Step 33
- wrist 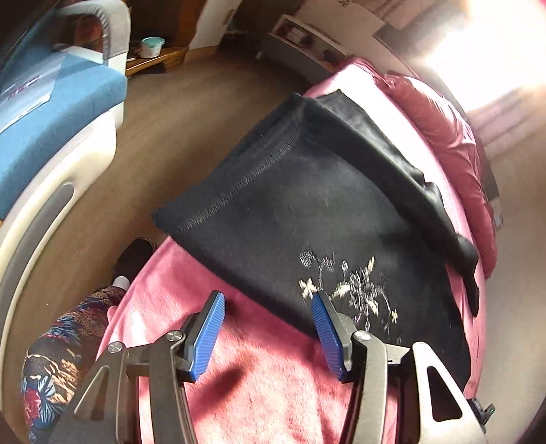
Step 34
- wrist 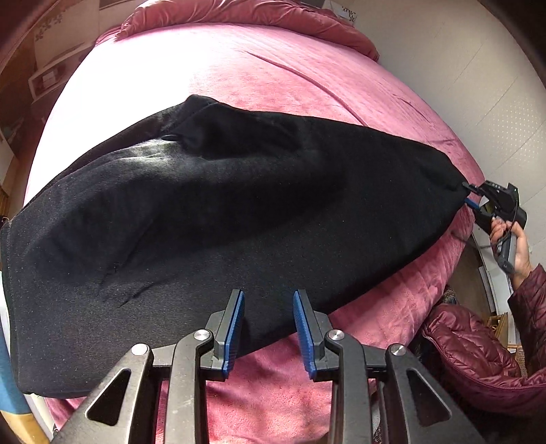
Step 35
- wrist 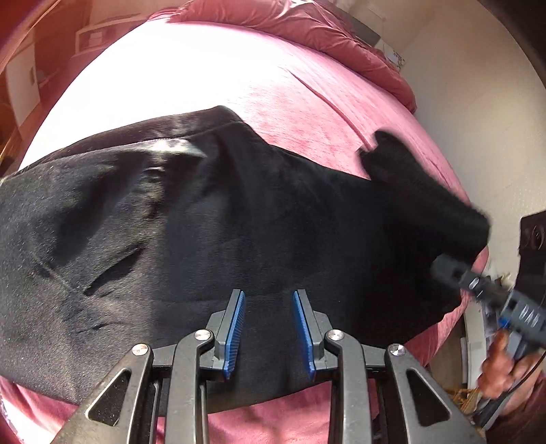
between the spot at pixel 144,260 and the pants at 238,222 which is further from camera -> the pants at 238,222
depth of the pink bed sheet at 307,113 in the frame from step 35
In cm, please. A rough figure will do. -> about 29 centimetres
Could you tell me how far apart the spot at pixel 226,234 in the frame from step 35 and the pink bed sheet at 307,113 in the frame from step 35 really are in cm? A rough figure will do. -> about 26 centimetres
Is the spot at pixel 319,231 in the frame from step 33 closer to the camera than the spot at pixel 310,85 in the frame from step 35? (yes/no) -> yes
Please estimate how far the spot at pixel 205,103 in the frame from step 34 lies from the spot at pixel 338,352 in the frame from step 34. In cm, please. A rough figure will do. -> about 22 centimetres
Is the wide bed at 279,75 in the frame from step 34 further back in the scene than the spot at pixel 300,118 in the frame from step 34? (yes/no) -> yes
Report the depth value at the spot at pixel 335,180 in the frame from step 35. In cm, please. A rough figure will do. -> about 23 centimetres
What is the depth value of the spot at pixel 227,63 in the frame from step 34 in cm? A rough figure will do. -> about 30 centimetres
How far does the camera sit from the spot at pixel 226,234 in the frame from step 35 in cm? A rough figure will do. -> about 15 centimetres
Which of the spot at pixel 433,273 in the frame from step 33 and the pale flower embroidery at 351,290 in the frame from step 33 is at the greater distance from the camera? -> the spot at pixel 433,273 in the frame from step 33
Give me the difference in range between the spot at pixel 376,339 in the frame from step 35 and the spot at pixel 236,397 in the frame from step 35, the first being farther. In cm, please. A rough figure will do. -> about 7 centimetres
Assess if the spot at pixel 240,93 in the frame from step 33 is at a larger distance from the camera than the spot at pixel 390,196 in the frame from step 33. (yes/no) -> yes
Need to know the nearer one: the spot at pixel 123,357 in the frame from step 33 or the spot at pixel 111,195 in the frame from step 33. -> the spot at pixel 123,357 in the frame from step 33
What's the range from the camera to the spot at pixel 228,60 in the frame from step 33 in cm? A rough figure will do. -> about 100 centimetres
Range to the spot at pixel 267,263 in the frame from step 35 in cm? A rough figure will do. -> about 16 centimetres
